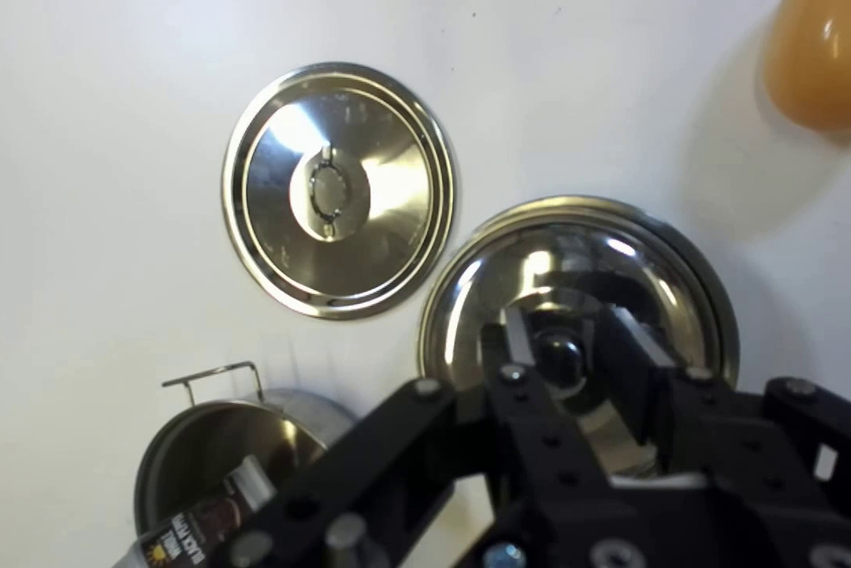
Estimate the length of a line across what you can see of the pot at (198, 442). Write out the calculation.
Physical size ≈ 7.4 cm
Edge pixels: (141, 462), (326, 398)
Apparent size = √((326 - 141)² + (462 - 398)²) = 196 px
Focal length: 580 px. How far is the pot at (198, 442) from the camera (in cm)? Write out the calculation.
Depth = focal length × physical size / apparent size = 580 × 7.4 / 196 = 21.9 cm
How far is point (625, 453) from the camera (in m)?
0.190
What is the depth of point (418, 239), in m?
0.221
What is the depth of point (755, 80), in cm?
18.6
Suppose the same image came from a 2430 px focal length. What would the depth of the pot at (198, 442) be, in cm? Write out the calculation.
Depth = focal length × physical size / apparent size = 2430 × 7.4 / 196 = 91.7 cm
